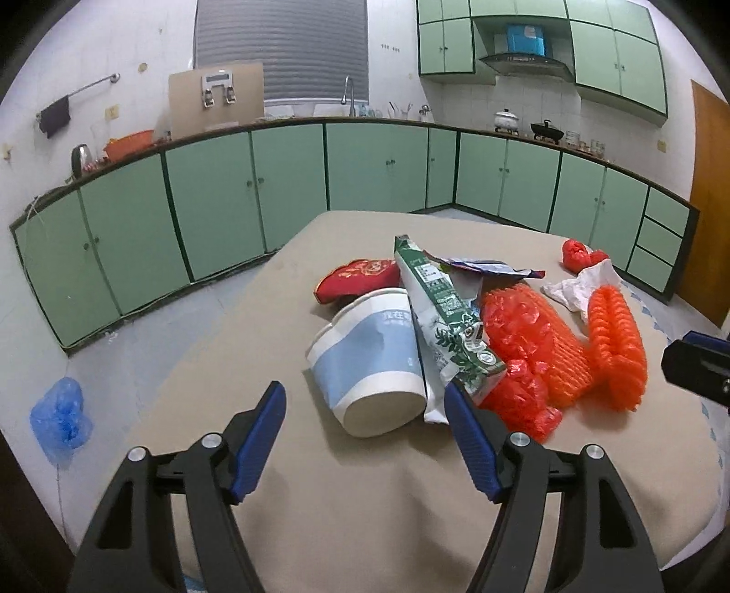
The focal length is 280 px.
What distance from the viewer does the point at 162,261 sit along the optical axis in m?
1.06

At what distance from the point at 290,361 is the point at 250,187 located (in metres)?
1.30

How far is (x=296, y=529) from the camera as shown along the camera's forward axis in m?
0.11

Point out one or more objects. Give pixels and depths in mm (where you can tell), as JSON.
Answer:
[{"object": "milk carton", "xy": [445, 319], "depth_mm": 155}, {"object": "cup", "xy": [372, 361], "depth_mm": 146}, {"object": "table", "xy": [365, 502], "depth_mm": 125}, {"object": "red pouch", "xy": [356, 278], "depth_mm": 247}, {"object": "blue bag", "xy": [59, 418]}]

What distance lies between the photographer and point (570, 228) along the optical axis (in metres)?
1.60

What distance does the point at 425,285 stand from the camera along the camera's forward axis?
7.01 inches

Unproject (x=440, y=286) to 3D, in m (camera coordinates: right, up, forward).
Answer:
(0.048, 0.015, 0.174)

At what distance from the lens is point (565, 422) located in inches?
5.99

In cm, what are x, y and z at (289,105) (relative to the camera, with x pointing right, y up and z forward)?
(-53.0, 144.2, 152.0)

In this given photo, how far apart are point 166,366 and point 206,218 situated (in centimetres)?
71.4

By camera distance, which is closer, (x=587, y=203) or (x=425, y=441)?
(x=425, y=441)

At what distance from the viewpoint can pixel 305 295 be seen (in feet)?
0.95

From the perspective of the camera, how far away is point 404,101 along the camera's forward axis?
2063mm

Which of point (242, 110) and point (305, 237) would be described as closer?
point (305, 237)

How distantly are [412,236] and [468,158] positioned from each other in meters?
2.16

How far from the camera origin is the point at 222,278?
1.35m

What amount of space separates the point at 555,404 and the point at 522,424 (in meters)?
0.05

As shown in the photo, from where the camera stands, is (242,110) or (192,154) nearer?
(192,154)
